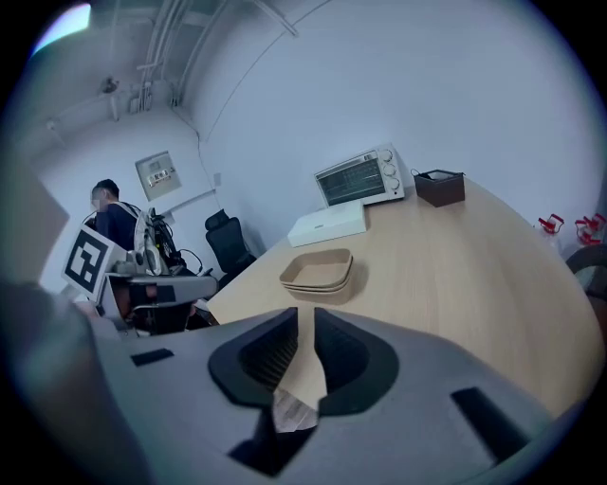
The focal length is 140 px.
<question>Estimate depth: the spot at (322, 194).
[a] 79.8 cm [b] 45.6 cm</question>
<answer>a</answer>
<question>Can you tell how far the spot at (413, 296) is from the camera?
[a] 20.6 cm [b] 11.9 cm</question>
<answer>a</answer>
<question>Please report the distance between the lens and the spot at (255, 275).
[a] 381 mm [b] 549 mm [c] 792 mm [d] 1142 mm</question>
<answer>b</answer>
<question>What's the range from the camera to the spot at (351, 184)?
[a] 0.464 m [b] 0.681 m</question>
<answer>b</answer>
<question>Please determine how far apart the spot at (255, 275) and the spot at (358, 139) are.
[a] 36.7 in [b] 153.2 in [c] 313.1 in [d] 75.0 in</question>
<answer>a</answer>
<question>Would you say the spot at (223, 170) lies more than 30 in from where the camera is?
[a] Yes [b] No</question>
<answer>a</answer>
